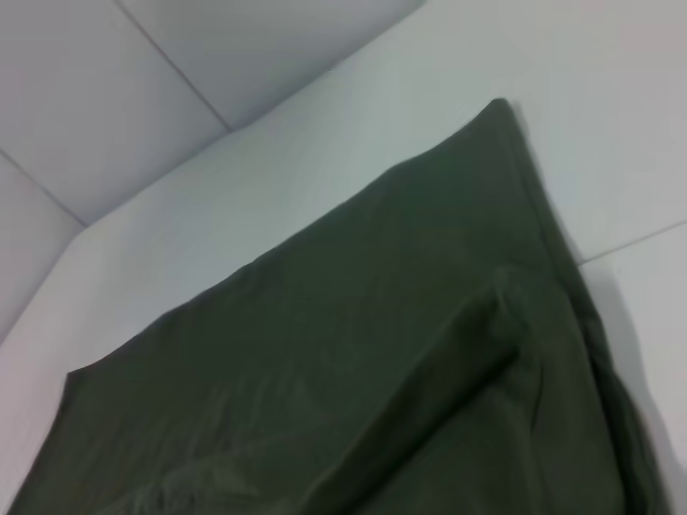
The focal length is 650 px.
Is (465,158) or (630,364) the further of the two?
(465,158)

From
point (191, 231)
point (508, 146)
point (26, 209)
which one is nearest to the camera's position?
point (508, 146)

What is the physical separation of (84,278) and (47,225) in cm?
25.8

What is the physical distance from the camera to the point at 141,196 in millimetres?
1091

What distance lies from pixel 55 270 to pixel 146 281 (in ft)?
1.343

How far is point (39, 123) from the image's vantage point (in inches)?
42.04

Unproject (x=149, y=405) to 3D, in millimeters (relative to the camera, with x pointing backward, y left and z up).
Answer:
(-554, 169, -123)

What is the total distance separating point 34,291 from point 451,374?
95.4cm

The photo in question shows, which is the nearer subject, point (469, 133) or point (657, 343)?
point (657, 343)

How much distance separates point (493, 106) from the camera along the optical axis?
1.745ft

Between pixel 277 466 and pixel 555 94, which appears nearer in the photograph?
pixel 277 466

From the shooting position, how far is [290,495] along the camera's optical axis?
37.0 cm

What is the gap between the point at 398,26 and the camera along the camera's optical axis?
33.33 inches

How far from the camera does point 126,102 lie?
1009 mm

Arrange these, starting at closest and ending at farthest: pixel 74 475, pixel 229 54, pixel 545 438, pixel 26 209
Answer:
pixel 545 438 → pixel 74 475 → pixel 229 54 → pixel 26 209

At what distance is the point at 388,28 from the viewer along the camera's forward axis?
861 millimetres

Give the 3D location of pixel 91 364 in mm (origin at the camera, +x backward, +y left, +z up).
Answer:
(-704, 276, -112)

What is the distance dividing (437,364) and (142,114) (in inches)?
32.01

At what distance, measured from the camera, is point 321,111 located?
0.811m

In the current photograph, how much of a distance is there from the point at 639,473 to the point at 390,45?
0.668 meters

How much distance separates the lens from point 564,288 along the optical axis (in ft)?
1.117

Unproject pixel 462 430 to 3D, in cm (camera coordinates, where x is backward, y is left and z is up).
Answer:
(-32.0, -5.5, -8.4)

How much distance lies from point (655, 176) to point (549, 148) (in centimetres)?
9.3
